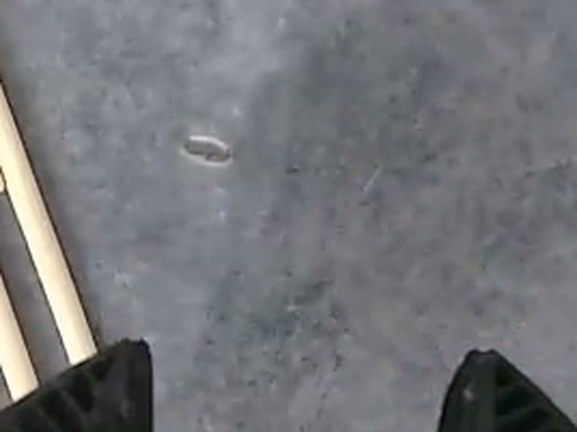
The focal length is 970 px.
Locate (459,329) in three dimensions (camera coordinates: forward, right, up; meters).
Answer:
(0.197, 0.034, -0.023)

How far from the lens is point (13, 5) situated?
0.616 feet

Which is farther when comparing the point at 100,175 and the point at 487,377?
the point at 100,175

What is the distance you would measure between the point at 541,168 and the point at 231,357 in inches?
2.84

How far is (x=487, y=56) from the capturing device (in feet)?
0.638

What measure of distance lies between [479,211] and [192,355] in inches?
2.52

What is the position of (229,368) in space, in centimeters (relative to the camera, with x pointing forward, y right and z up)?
(19.4, -1.2, -3.1)

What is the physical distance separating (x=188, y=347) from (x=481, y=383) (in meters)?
0.083

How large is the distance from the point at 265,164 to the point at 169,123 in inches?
0.82

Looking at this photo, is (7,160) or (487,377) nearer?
(487,377)

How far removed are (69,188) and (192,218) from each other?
25mm

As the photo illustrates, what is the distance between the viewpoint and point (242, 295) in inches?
7.61

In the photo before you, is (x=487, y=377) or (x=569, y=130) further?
(x=569, y=130)

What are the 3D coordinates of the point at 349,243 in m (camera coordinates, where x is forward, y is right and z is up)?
(0.194, 0.012, -0.006)

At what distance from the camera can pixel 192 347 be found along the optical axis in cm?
19.3

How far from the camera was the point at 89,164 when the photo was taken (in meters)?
0.190

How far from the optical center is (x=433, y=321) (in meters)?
0.196

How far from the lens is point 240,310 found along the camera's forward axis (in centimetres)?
19.3

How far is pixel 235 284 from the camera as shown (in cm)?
19.3

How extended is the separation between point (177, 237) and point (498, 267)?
0.211 ft

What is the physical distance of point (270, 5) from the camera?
191 mm
